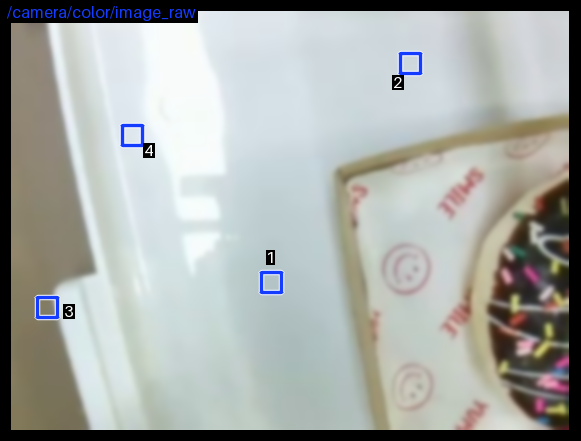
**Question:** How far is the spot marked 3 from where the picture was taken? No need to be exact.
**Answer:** ~0.20 metres

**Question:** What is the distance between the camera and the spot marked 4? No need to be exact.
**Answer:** ~0.19 metres

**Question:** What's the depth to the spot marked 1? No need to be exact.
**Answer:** ~0.20 metres

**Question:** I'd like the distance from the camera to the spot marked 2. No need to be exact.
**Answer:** ~0.20 metres

